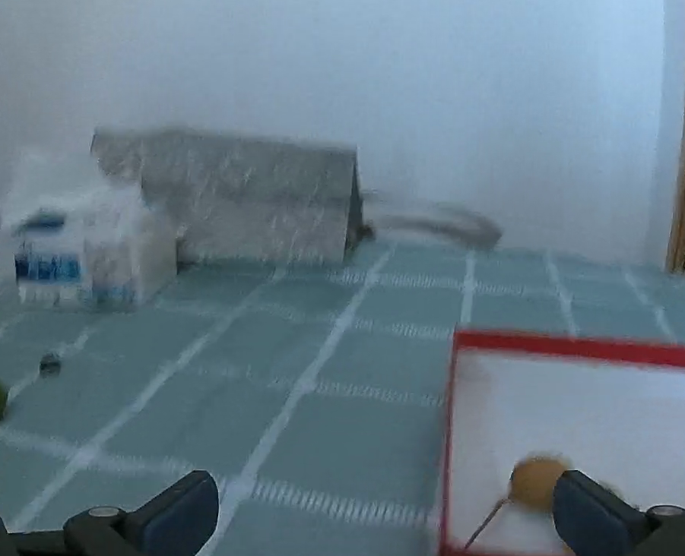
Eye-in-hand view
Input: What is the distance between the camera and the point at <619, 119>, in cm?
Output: 73.5 centimeters.
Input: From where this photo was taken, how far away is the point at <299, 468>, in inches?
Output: 10.1 inches.
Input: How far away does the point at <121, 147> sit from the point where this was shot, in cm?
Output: 56.0 centimeters.
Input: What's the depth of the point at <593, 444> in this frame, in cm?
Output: 26.3 centimeters.
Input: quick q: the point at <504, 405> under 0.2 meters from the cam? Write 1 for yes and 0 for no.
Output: 0
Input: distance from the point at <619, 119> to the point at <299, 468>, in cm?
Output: 71.4 centimeters.
